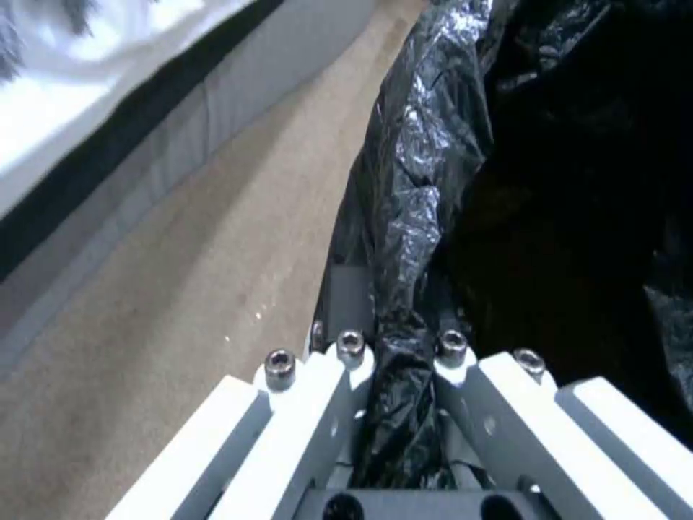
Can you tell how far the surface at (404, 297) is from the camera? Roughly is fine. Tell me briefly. The distance between the lens and the surface at (404, 297) is 4 inches.
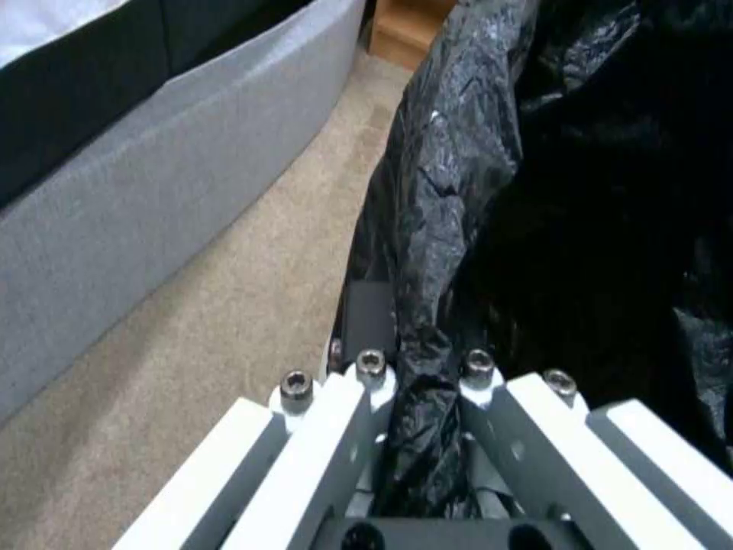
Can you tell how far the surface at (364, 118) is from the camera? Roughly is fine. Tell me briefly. The distance between the lens and the surface at (364, 118) is 33 inches.
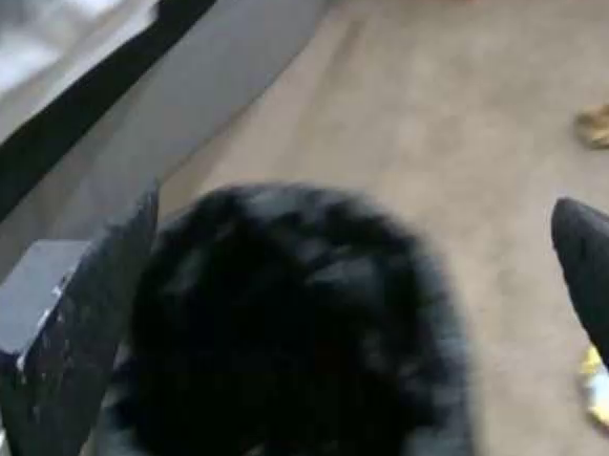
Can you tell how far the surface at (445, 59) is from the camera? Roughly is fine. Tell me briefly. The distance between the lens and the surface at (445, 59) is 50 inches.
